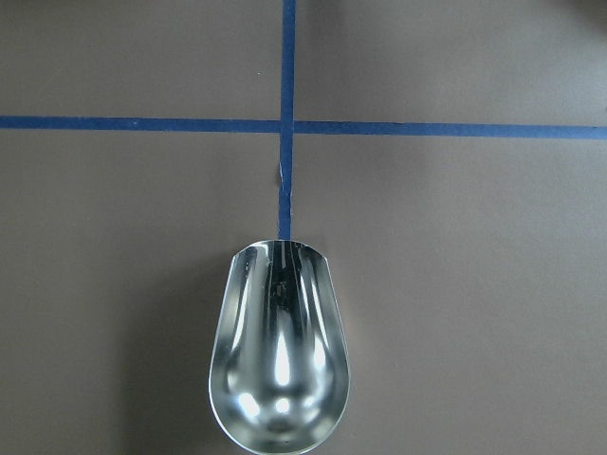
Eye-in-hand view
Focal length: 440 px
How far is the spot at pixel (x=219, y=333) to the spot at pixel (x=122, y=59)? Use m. 0.224
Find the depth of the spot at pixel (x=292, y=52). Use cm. 34.4
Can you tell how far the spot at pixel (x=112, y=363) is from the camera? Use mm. 339
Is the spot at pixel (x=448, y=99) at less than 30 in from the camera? Yep.
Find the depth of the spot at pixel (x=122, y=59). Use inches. 13.5
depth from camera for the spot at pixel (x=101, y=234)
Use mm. 341
